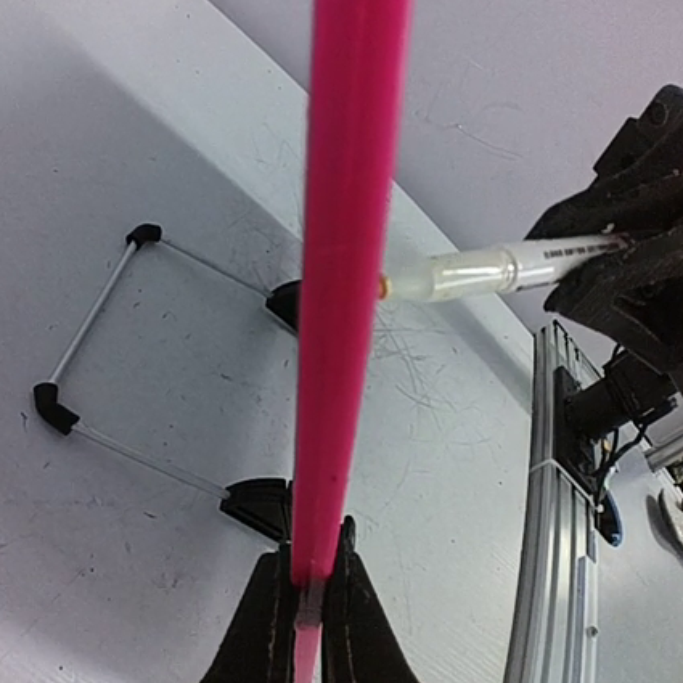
What's the horizontal offset of the white marker from the tool tip in this view, in centimeters? Format: JSON Count right as positive. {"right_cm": 3.7}
From this vantage point, how far off is the white marker, in centimeters? Format: JSON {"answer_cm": 10.2}
The white marker: how far above or below the gripper axis, as the wrist camera sees it, in centimeters? Format: JSON Use signs: + is up. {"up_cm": 4.7}
